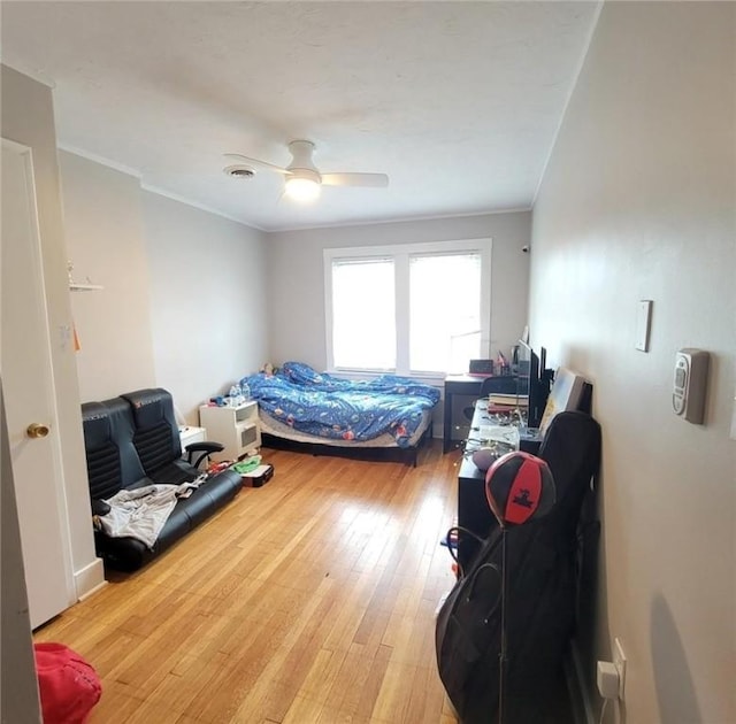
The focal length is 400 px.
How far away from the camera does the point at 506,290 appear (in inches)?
171

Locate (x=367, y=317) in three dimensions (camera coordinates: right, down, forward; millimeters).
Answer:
(-7, -544, 4879)

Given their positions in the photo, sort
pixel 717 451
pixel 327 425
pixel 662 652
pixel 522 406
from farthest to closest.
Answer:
pixel 327 425 > pixel 522 406 > pixel 662 652 > pixel 717 451

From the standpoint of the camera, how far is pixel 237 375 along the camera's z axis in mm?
4512

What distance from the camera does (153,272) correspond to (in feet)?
11.0

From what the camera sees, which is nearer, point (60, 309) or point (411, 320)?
point (60, 309)

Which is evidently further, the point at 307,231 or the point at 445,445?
the point at 307,231

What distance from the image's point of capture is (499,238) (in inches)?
170

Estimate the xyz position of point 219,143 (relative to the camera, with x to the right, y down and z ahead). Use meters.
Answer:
(-0.92, -1.35, 2.44)

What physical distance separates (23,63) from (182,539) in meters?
2.57

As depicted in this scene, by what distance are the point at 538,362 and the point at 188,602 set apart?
7.04 feet

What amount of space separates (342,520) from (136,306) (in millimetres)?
2217

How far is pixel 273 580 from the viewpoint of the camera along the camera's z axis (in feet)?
7.10

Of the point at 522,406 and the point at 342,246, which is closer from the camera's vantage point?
the point at 522,406

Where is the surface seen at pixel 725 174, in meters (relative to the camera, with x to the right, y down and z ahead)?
(0.53, -0.28, 0.59)

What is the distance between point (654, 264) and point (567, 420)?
0.62 metres

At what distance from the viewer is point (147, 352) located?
3141 millimetres

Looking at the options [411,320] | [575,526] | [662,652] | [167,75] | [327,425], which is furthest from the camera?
[411,320]

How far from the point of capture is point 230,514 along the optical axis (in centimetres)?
288

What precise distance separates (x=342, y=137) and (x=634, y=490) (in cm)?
230

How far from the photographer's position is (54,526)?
74.7 inches

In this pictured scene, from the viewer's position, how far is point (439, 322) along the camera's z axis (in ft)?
15.2

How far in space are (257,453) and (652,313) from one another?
3.80 m
